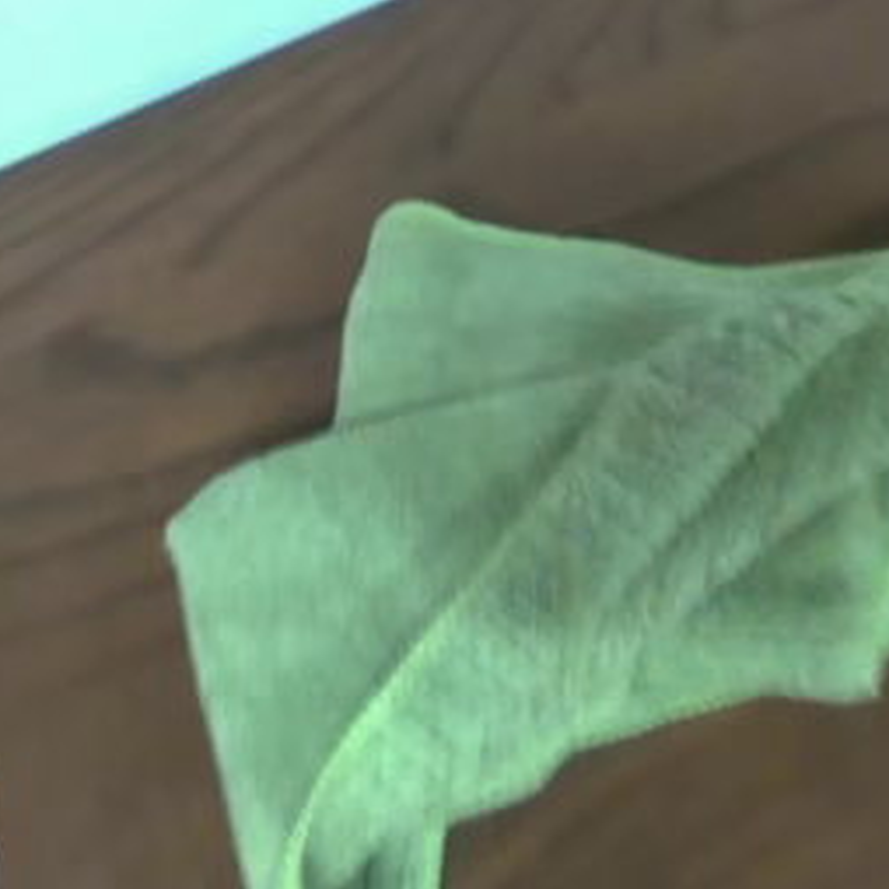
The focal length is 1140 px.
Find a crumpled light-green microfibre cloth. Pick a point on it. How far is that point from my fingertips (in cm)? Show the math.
Where the fingertips would meet: pixel (522, 842), depth ≈ 9.5 cm
Crumpled light-green microfibre cloth: pixel (607, 558), depth ≈ 21.4 cm
Ahead = object depth - fingertip depth = 21.4 - 9.5 = 11.9 cm
Right of the fingertips ≈ 1.6 cm
Down from the fingertips ≈ -1.0 cm
Total distance = √(ahead² + right² + down²) = √(11.9² + 1.6² + (-1.0)²) = 12.0 cm
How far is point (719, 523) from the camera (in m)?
0.220
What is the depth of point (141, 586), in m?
0.273
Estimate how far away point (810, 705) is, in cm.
24.2
